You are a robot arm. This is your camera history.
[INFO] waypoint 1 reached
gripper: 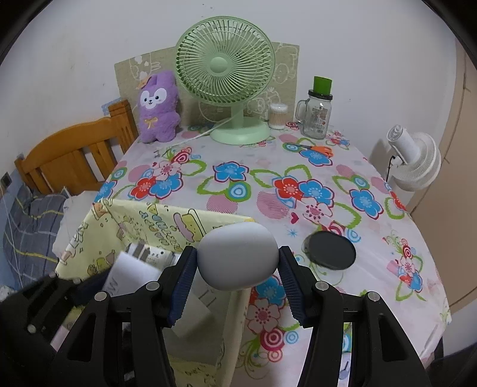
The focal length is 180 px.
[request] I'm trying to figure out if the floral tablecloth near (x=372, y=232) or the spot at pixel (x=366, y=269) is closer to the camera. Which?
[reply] the spot at pixel (x=366, y=269)
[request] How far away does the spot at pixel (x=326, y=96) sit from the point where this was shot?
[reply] 388 mm
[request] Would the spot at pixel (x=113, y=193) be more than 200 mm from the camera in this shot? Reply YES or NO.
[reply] YES
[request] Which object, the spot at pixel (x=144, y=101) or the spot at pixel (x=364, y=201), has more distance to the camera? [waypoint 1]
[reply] the spot at pixel (x=144, y=101)
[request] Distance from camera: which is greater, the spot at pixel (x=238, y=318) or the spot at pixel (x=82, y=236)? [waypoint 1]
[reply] the spot at pixel (x=82, y=236)
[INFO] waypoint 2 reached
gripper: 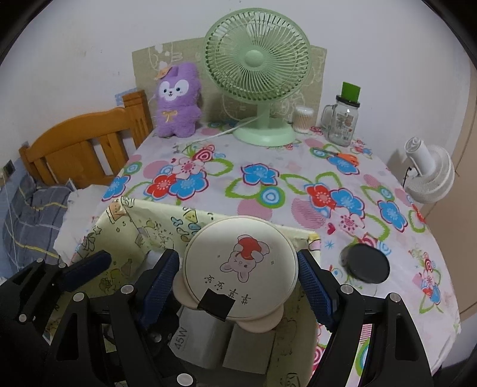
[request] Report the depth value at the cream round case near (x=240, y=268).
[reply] 106 mm
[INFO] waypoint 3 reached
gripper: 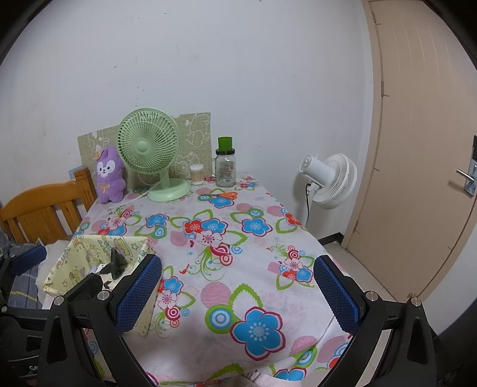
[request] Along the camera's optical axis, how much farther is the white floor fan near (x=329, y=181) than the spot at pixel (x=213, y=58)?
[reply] 221 mm
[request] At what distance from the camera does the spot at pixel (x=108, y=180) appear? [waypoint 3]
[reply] 567 mm
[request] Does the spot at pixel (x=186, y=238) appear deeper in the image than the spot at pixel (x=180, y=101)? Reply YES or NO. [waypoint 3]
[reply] NO
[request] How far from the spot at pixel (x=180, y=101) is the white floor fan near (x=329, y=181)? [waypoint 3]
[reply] 736 mm
